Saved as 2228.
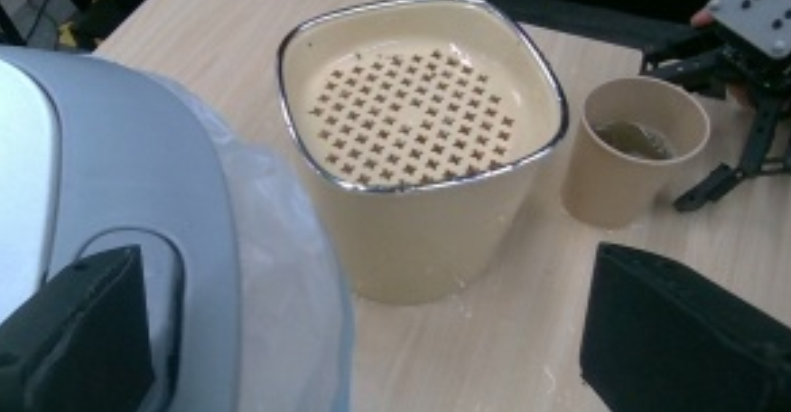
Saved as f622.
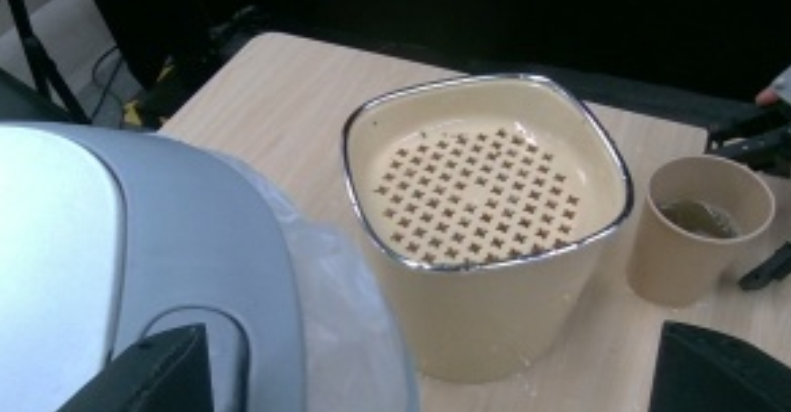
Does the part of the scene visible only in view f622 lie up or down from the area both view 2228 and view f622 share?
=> Up
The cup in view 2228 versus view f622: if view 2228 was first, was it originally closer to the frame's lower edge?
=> No
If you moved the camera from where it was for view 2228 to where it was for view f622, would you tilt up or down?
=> Up
